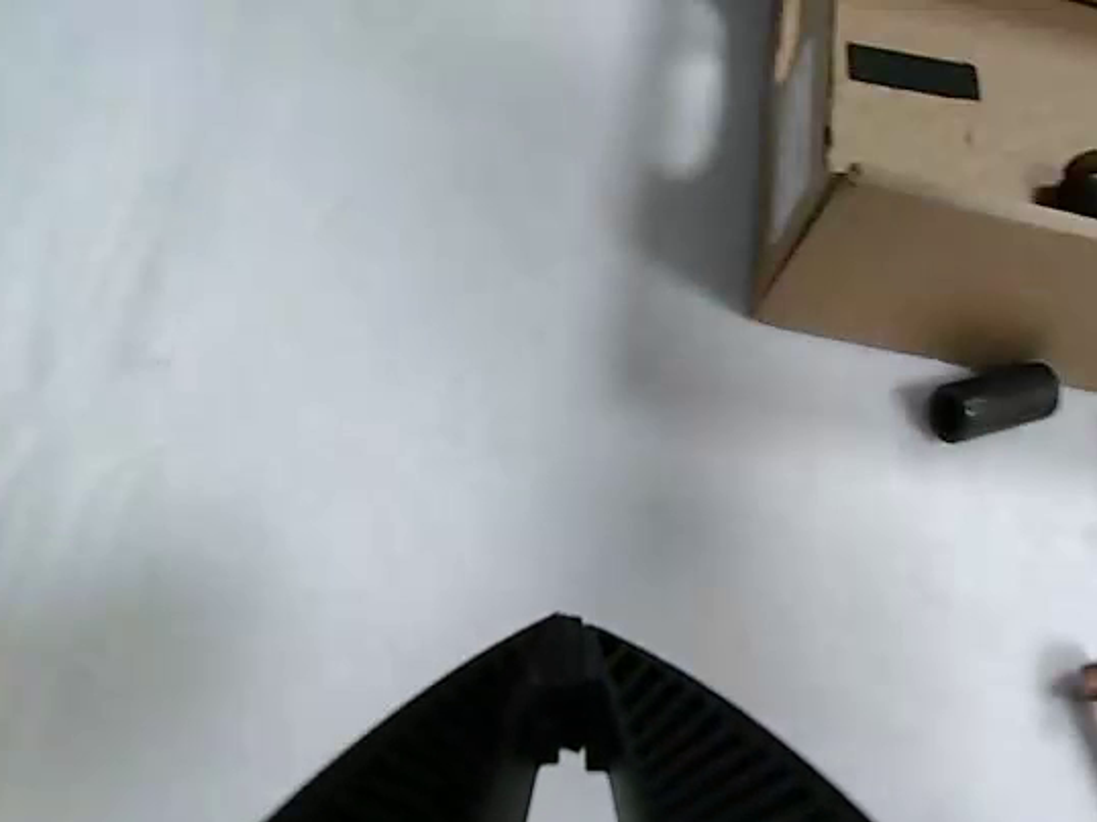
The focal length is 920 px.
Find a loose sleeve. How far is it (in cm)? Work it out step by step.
Pixel: (996, 398)
Edges: (926, 417), (1060, 381)
Apparent size = √((1060 - 926)² + (417 - 381)²) = 139 px
Actual size ≈ 3.9 cm
Distance from the camera = focal length · actual size / apparent size = 920 · 3.9 / 139 = 25.8 cm
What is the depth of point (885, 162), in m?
0.295
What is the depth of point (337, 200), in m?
0.255
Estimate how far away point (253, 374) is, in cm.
23.1
